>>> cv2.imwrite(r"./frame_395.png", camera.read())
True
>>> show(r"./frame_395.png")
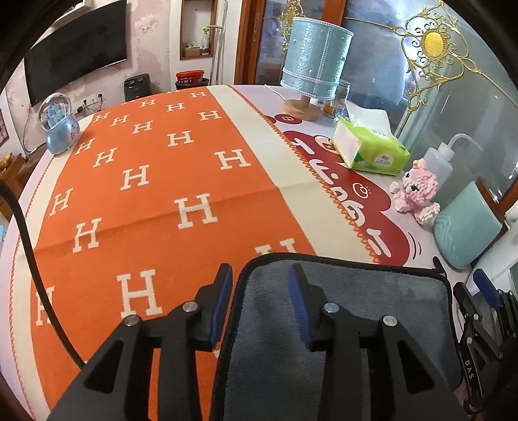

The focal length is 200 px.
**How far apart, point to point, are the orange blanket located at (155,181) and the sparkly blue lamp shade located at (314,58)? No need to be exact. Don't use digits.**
Fifteen inches.

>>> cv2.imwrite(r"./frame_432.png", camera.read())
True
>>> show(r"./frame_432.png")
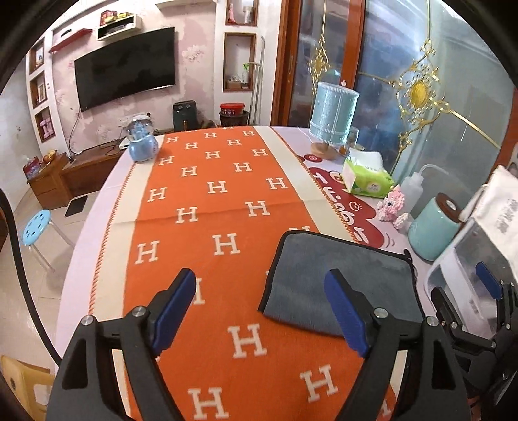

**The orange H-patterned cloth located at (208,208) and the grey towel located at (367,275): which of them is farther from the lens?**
The orange H-patterned cloth.

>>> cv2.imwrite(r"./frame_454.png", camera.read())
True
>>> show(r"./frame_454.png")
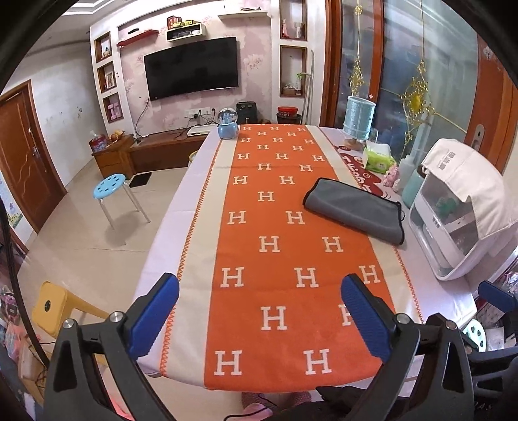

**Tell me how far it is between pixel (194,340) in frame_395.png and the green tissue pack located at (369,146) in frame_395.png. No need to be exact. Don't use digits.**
Thirteen inches.

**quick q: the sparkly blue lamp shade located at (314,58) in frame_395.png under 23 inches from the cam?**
Yes.

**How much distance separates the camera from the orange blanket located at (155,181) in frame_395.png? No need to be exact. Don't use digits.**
Ten inches.

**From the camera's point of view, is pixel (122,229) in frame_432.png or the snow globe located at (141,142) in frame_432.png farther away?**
The snow globe located at (141,142) in frame_432.png.

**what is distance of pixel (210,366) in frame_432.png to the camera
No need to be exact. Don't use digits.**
Eight inches.

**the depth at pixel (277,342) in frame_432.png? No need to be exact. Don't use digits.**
Nine inches.

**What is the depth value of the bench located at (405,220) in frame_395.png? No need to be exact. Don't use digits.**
Ten inches.

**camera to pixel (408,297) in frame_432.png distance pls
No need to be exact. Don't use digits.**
Eleven inches.

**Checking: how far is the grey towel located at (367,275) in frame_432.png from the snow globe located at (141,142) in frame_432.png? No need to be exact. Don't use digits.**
Twenty-seven inches.

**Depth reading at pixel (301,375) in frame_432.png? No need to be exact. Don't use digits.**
Eight inches.

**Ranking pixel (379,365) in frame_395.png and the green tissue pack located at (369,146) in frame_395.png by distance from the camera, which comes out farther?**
The green tissue pack located at (369,146) in frame_395.png.

